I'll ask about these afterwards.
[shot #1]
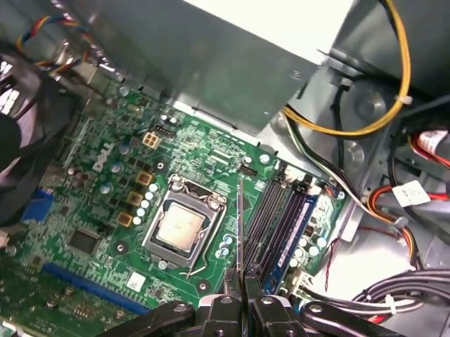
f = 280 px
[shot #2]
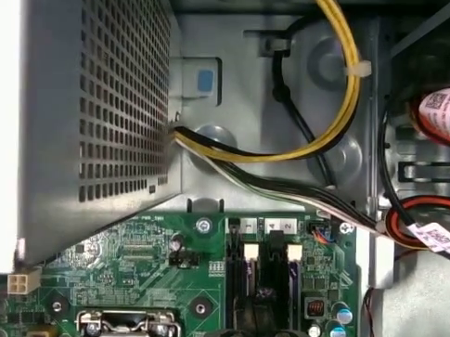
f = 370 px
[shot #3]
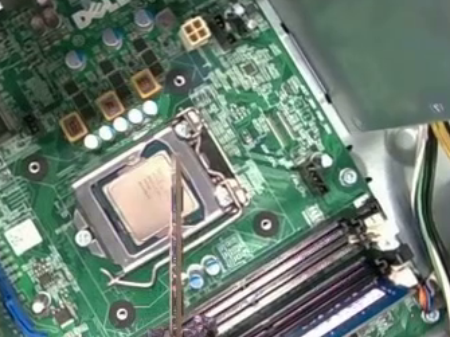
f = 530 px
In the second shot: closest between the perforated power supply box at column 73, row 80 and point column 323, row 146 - the perforated power supply box at column 73, row 80
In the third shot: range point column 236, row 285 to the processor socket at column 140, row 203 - 55 mm
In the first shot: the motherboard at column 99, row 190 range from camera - 231 mm
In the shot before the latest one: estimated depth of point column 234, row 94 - 202 mm
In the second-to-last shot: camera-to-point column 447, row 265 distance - 204 mm
